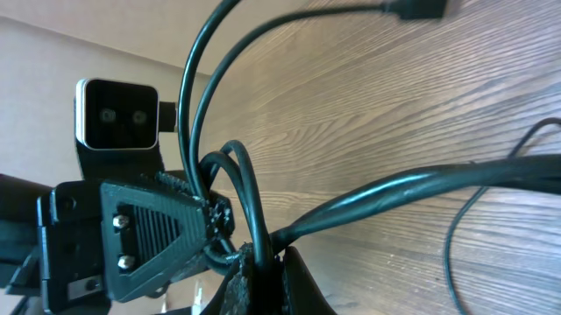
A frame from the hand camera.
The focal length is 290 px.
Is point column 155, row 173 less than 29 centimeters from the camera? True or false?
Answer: True.
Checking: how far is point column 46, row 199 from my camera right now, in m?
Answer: About 0.15 meters.
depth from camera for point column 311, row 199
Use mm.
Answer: About 515 millimeters.
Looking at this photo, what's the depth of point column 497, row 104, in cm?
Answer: About 29 centimeters.
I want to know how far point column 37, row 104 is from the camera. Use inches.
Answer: About 29 inches.
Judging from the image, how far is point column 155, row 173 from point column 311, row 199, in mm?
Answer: About 363 millimeters.
